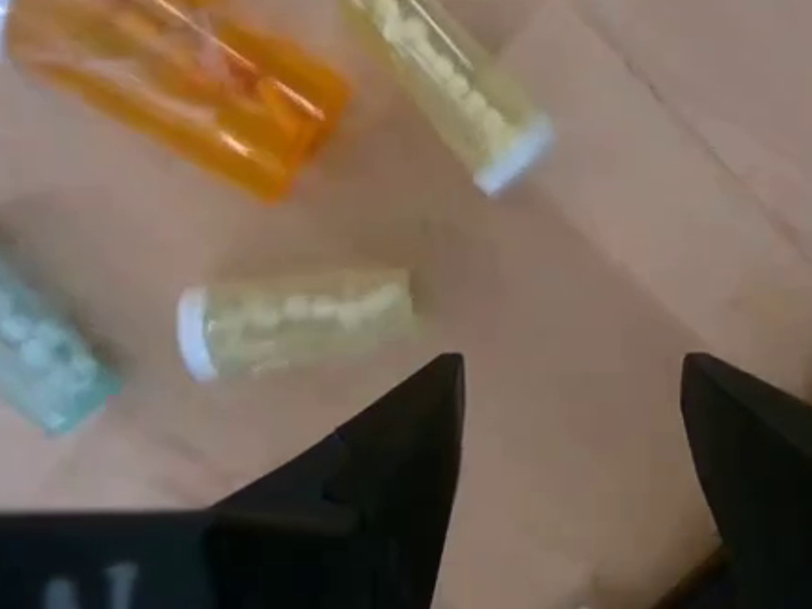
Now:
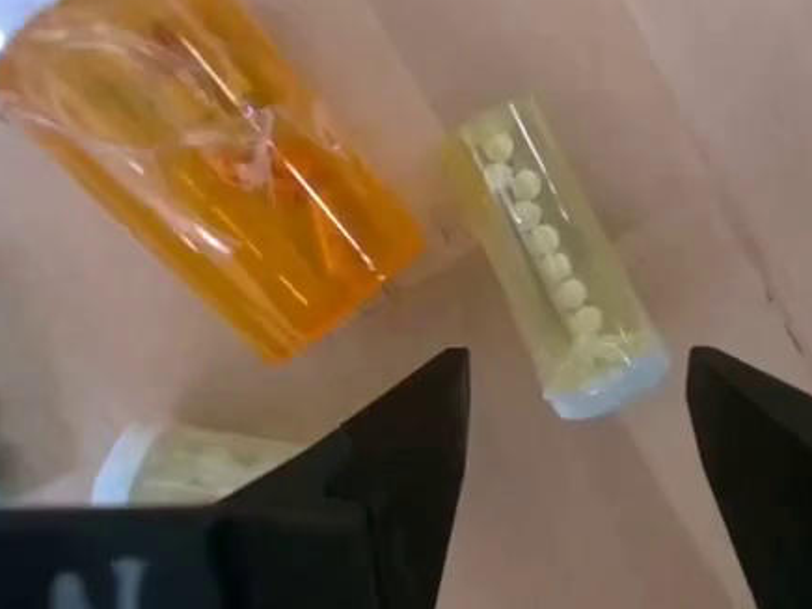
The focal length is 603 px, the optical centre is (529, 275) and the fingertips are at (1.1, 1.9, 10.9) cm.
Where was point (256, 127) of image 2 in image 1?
[197, 27]
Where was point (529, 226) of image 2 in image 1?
[429, 61]
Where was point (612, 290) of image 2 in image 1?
[504, 94]
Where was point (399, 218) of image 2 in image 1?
[328, 75]
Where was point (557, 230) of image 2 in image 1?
[450, 58]
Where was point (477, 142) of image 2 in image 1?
[368, 4]
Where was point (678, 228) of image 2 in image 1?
[544, 30]
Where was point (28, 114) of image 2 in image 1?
[36, 56]
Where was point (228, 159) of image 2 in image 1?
[186, 54]
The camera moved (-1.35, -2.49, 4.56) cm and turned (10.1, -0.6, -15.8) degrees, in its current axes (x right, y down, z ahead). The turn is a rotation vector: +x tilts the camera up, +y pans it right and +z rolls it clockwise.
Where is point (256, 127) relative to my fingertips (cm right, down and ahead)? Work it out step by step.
Same point in image 1: (197, 27)
Lens distortion: small
Corrected for the turn = (197, 27) rotated by (-10.1, 0.6, 15.8) degrees = (287, 71)
Disparity in y = 71 − 127 = -56 px
Pixels from centre = 71 − 275 = -204 px
Depth = (focal length × move down − pixels from centre × move ahead) / disparity = (603 × (-2.49) − (-204) × 4.56) / (-56) = (-1501.47 − (-930.24)) / (-56) = -571.23 / (-56) = 10.2 cm
Right of the camera = (x − centre x) × depth / focal length = (256 − 529) × 10.2 / 603 = -4.6 cm
Down from the camera = (y − centre y) × depth / focal length = (127 − 275) × 10.2 / 603 = -2.5 cm
Offset = (right, down, depth) − fingertips = (-4.6, -2.5, 10.2) − (1.1, 1.9, 10.9) = (-5.7, -4.4, -0.7) cm
Would the fingertips close on that exact spot? no
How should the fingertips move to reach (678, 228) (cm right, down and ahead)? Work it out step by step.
Same point in image 1: (544, 30)
Lens distortion: small
Corrected for the turn = (544, 30) rotated by (-10.1, 0.6, 15.8) degrees = (598, 159)
Disparity in x = 598 − 678 = -80 px
Pixels from centre = 598 − 529 = 69 px
Depth = (focal length × move right − pixels from centre × move ahead) / disparity = (603 × (-1.35) − 69 × 4.56) / (-80) = (-814.05 − 314.64) / (-80) = -1128.69 / (-80) = 14.1 cm
Right of the camera = (x − centre x) × depth / focal length = (678 − 529) × 14.1 / 603 = 3.5 cm
Down from the camera = (y − centre y) × depth / focal length = (228 − 275) × 14.1 / 603 = -1.1 cm
Offset = (right, down, depth) − fingertips = (3.5, -1.1, 14.1) − (1.1, 1.9, 10.9) = (2.4, -3.0, 3.2) cm
Would the fingertips close on that exact spot? no
